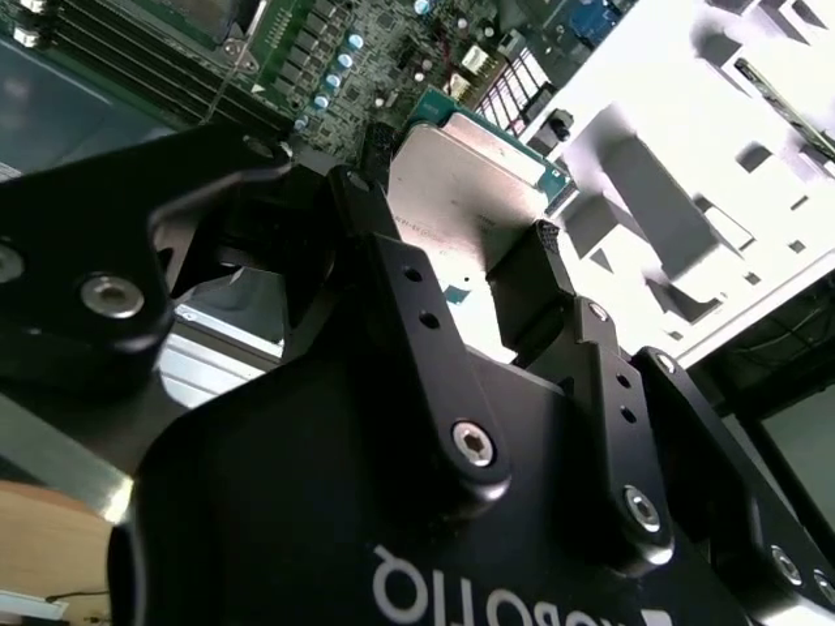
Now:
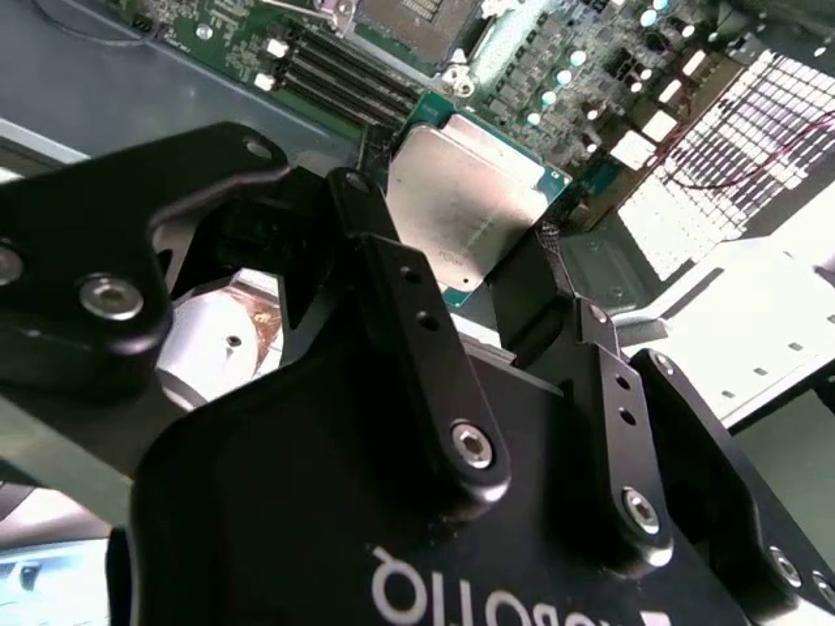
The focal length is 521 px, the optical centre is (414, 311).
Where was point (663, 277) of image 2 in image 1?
hidden
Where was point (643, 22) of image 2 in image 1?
[416, 9]
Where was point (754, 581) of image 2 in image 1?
on the gripper
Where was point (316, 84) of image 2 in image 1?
[91, 46]
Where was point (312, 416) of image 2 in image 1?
on the gripper
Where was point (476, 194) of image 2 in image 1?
moved
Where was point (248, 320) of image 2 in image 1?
hidden
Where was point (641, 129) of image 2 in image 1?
hidden
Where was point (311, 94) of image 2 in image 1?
[87, 57]
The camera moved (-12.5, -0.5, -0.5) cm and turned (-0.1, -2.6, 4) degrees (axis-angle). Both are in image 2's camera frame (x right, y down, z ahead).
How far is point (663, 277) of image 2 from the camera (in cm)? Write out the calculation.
In image 1: hidden, so can't triangulate
Estimated depth ≈ 25.6 cm
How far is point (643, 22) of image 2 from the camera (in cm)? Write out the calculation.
In image 1: (416, 9)
Lens distortion: small
Without the rotation = (416, 9) rotated by (0.1, 2.6, -4) degrees = (419, 7)
Disparity in x = 419 - 643 = -224 px
Pixels from centre = 419 - 414 = 5 px
Depth = (focal length * move right - pixels from centre * move ahead) / disparity = (521 * (-12.5) - 5 * (-0.5)) / (-224) = (-6512.5 - (-2.5)) / (-224) = -6510 / (-224) = 29.1 cm
